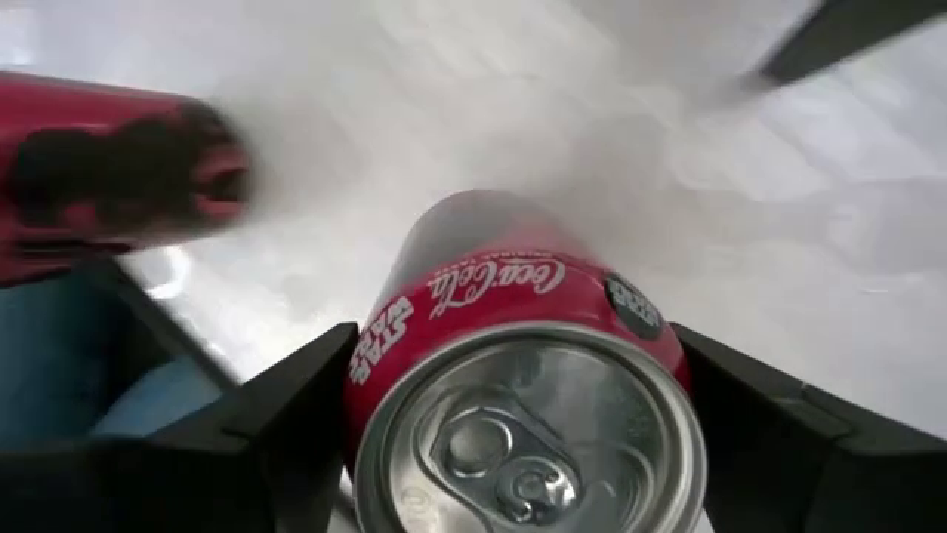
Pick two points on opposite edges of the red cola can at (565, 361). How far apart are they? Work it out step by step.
Real size ~ 5.3 cm
Opposite edges: (351, 361), (684, 361)
Apparent size = 684 - 351 = 333 px
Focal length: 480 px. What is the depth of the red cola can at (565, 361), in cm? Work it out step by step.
Depth = focal length * real size / apparent size = 480 * 5.3 / 333 = 7.6 cm
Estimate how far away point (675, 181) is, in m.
0.179
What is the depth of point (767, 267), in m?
0.176
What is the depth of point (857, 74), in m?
0.156
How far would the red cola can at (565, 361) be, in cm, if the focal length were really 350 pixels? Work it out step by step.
Depth = focal length * real size / apparent size = 350 * 5.3 / 333 = 5.6 cm
